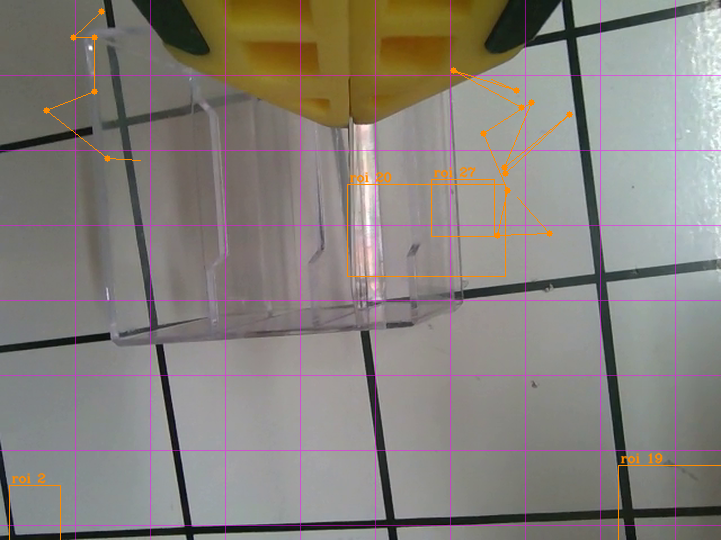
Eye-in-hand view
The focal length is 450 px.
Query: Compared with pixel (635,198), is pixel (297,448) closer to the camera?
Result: no
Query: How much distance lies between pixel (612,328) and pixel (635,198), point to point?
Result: Close to 5.4 cm.
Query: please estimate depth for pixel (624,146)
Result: I'd estimate 17.7 cm.
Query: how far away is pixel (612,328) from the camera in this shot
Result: 18.2 cm.
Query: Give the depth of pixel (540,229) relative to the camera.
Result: Depth: 18.4 cm.
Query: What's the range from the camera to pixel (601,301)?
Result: Roughly 18.2 cm.
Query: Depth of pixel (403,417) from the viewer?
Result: Somewhere near 19.6 cm.
